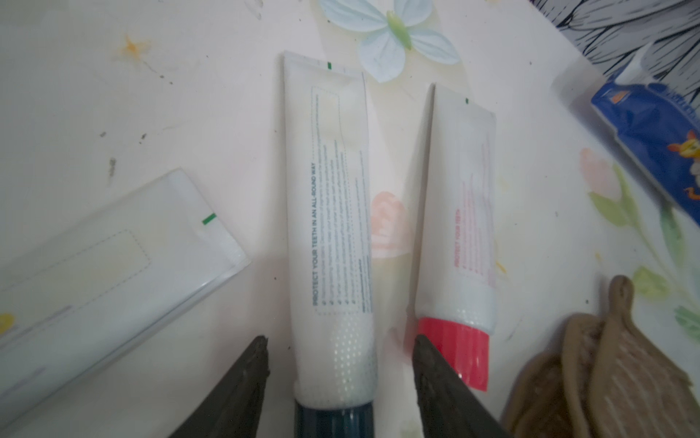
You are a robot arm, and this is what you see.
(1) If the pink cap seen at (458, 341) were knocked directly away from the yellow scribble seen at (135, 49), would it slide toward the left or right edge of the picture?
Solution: Right.
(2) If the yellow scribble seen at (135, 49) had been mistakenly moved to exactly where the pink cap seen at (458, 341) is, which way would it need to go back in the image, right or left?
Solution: Left.
